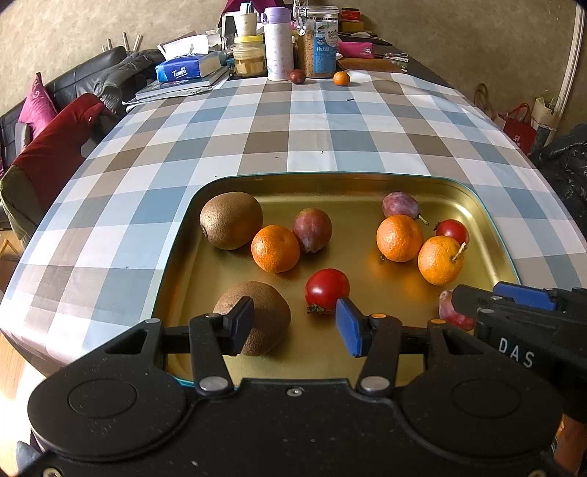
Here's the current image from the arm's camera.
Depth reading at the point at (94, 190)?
About 34.1 centimeters.

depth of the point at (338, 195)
Its depth is about 28.9 centimeters.

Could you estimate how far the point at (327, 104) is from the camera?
It's 46.8 centimeters away.

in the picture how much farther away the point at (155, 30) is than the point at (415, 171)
It's 88.8 centimeters deeper.

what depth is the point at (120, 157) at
Roughly 39.7 centimeters.

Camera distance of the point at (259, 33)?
66.0 centimeters, roughly.

